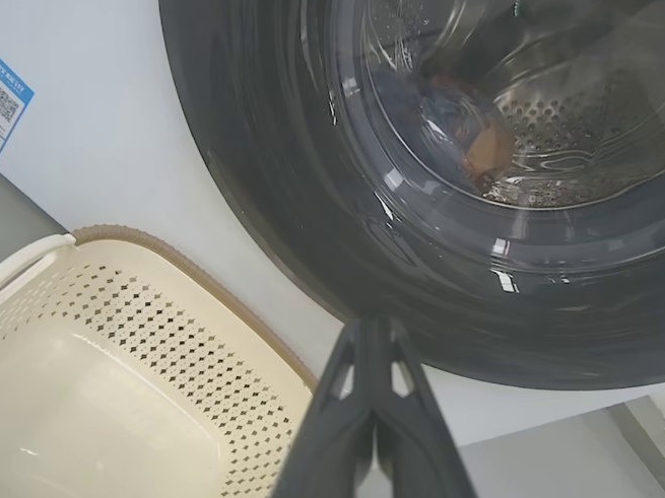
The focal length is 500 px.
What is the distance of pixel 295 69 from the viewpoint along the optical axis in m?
0.310

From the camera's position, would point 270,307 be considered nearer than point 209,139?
No

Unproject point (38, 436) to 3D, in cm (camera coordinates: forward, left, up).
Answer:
(43.4, 24.2, -15.6)

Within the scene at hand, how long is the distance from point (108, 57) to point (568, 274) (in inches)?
14.30

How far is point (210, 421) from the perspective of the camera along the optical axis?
1.736 feet

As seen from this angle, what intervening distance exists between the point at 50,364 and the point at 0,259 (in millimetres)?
104

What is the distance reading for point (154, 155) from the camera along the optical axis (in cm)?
40.1

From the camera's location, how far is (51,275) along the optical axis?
395 mm

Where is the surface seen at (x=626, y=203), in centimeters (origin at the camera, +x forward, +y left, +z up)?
(33.6, -21.4, 3.3)

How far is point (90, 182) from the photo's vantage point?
44.2 centimetres

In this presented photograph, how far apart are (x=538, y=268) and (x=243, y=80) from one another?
24.4cm

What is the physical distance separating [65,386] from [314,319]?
0.229 m

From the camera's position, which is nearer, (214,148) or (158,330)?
(214,148)

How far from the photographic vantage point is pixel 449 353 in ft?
1.259

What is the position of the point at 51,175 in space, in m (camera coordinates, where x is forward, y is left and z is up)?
(0.453, 0.242, 0.063)

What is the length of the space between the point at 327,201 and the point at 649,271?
0.229m

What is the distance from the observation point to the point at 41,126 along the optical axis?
1.383 ft

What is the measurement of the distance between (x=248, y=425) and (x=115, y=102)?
1.073ft

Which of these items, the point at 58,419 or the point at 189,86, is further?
the point at 58,419

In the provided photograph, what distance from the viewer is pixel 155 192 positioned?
0.425 meters

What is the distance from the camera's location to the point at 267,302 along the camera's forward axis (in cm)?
46.7
